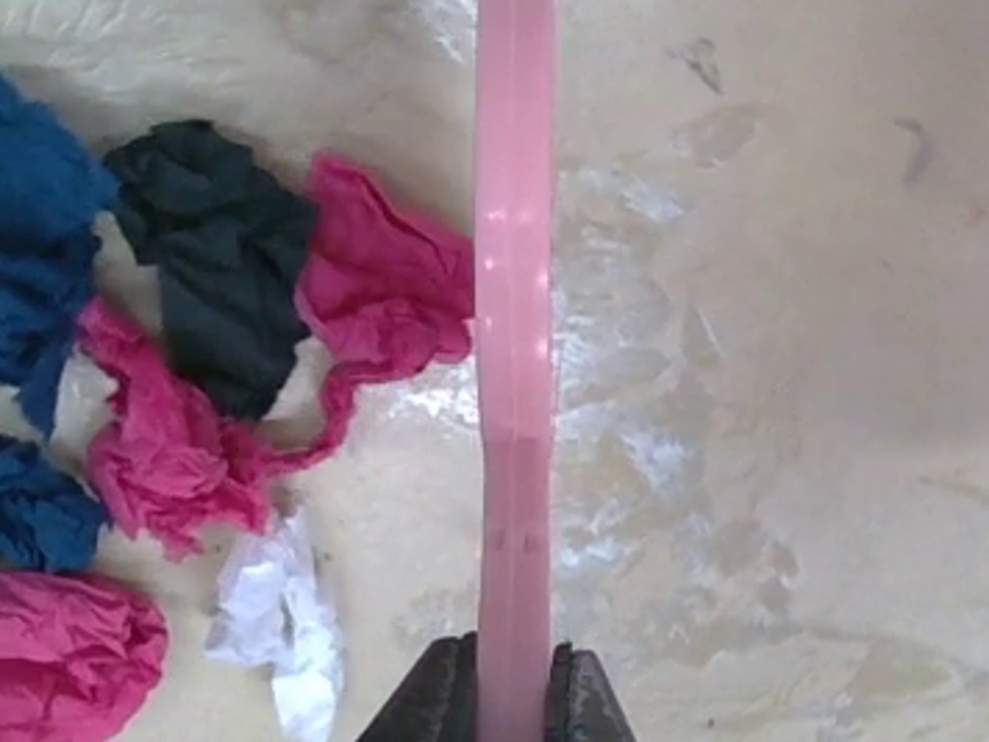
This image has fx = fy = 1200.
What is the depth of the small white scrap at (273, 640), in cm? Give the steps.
Real span ≈ 3.2 cm
Endpoints: (217, 658), (333, 622)
Span in the image = √((333 − 217)² + (658 − 622)²) = 121 px
Depth = focal length × real span ÷ span in the image = 1200 × 3.2 ÷ 121 = 31.7 cm
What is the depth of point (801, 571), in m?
0.376
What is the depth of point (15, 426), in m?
0.272
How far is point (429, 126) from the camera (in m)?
0.279
